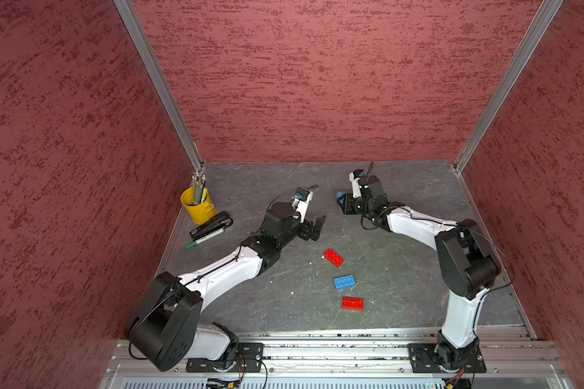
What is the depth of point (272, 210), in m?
0.656
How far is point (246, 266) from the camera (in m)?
0.569
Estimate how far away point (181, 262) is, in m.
0.939
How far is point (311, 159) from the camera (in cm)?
124.9
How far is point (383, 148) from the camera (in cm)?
119.4
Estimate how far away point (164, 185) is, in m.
1.004
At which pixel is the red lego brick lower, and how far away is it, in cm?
(348, 303), 83.8 cm
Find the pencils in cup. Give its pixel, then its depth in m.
(199, 185), 0.944 m
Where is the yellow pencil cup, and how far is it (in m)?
(200, 213), 0.978 m
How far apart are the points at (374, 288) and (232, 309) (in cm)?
44.9
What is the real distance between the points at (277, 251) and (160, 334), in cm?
28.2
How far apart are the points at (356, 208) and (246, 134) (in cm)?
58.7
